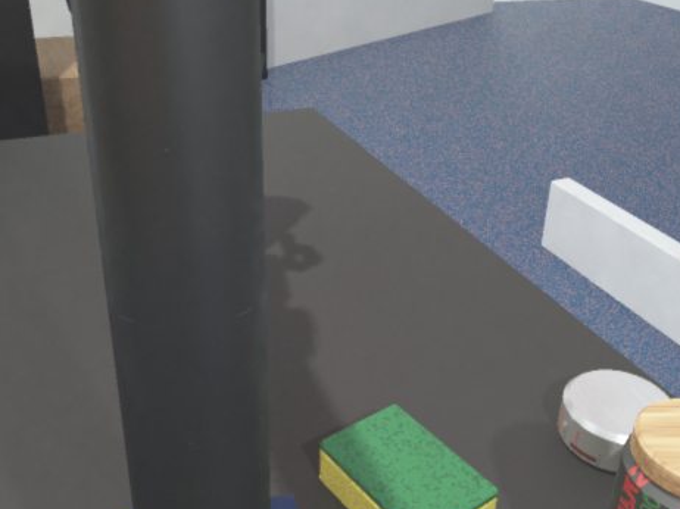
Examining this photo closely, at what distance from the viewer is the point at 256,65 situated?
23.3 centimetres

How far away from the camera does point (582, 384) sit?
59.6 centimetres

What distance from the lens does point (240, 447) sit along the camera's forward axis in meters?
0.285

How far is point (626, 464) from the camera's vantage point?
386mm

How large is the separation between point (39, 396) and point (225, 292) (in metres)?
0.439

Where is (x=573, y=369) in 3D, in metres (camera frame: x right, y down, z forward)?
(0.202, 0.100, 0.670)

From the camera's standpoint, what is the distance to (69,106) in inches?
69.18

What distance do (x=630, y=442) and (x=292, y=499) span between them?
172mm

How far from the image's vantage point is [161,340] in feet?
0.837

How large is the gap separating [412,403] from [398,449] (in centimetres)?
9.7

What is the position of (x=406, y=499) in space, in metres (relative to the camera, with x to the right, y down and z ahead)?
(0.042, 0.154, 0.495)

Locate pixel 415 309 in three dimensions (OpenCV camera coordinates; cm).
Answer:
(7.3, 5.3, 74.9)

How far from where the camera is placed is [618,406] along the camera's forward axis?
574 mm

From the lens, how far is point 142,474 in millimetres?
289

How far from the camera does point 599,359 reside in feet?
2.242

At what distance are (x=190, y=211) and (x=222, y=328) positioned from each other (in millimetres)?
44
